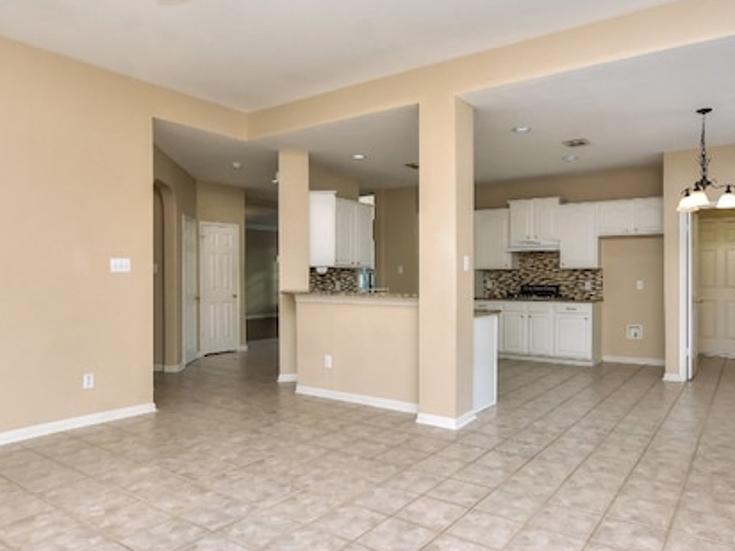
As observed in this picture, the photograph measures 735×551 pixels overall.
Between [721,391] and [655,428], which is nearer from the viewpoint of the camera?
[655,428]

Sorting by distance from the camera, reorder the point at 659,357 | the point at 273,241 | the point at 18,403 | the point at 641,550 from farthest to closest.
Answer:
the point at 273,241 → the point at 659,357 → the point at 18,403 → the point at 641,550

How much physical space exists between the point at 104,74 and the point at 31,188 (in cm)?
113

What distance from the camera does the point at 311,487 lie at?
2969mm

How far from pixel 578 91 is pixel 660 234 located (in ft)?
11.2

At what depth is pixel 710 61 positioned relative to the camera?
10.3 feet

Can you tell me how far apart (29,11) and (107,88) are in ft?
3.17

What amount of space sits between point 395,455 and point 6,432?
2803 millimetres

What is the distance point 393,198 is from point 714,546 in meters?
7.05

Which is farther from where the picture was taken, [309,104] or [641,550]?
[309,104]

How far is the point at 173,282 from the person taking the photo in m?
7.03

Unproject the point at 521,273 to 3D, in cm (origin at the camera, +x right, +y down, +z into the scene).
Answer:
(239, -3, 769)

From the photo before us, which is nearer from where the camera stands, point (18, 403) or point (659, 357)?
point (18, 403)

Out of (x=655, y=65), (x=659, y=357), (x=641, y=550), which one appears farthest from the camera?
(x=659, y=357)

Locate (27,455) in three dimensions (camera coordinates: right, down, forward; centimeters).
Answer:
(-224, 120, 370)

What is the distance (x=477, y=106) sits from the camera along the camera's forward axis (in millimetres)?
4167

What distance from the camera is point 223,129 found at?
5370 mm

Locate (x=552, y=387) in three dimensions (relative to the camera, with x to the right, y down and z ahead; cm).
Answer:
(197, 119, 530)

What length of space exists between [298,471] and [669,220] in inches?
194

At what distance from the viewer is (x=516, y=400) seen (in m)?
4.83

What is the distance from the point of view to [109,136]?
14.8 ft

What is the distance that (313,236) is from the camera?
20.3ft

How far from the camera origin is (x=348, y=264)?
6.54m
